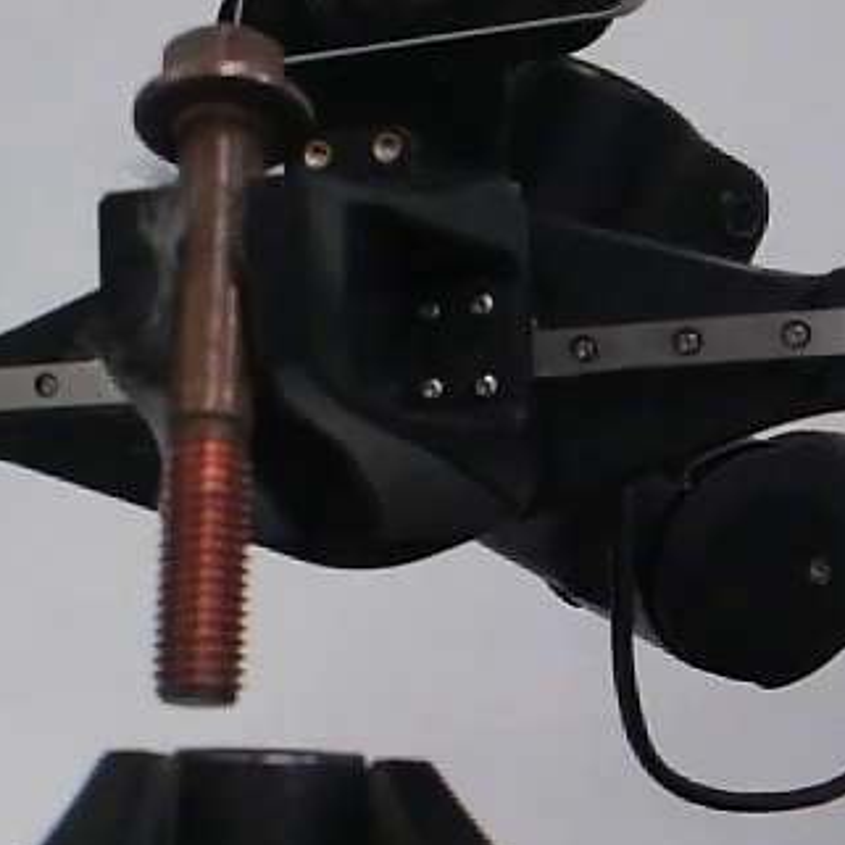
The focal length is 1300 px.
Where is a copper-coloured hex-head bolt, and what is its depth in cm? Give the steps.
Pixel: (222, 111)
Edge pixels: (223, 25), (223, 704)
Size in pixels = 704 - 25 = 679 px
True size ~ 7.0 cm
Depth = focal length * true size / size in pixels = 1300 * 7.0 / 679 = 13.4 cm
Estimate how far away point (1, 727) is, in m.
0.768
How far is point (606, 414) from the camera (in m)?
0.201
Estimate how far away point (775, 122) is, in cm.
58.9
